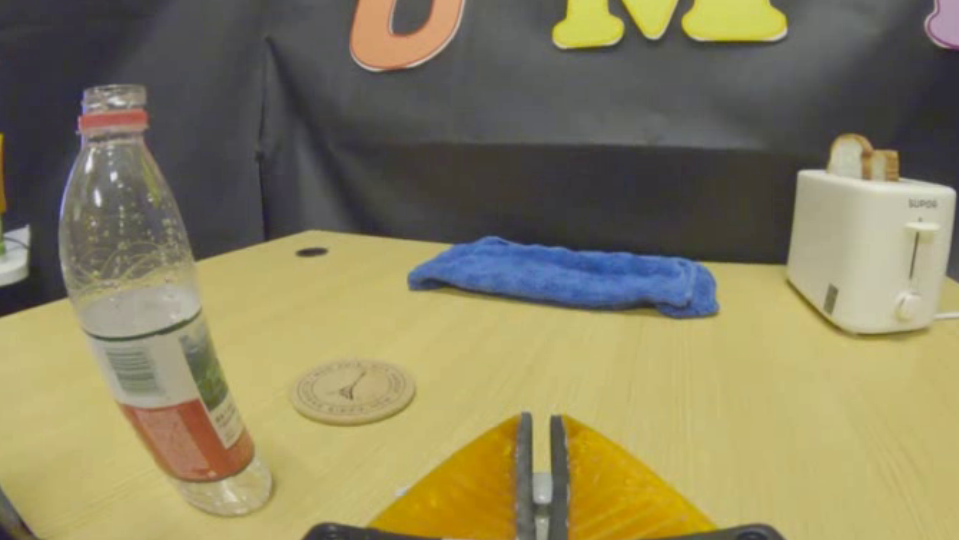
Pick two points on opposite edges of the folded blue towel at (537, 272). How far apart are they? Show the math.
Real span ~ 36.2 cm
Edge pixels: (427, 260), (716, 293)
Apparent span = sqrt((716 - 427)**2 + (293 - 260)**2) = 291 px
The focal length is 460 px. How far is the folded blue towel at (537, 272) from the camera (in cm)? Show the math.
Distance from the camera = focal length * real span / apparent span = 460 * 36.2 / 291 = 57.2 cm
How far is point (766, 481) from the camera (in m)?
0.191
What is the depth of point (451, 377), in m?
0.327
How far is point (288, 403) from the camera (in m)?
0.261
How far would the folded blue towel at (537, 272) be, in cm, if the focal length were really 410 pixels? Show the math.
Distance from the camera = focal length * real span / apparent span = 410 * 36.2 / 291 = 51.0 cm
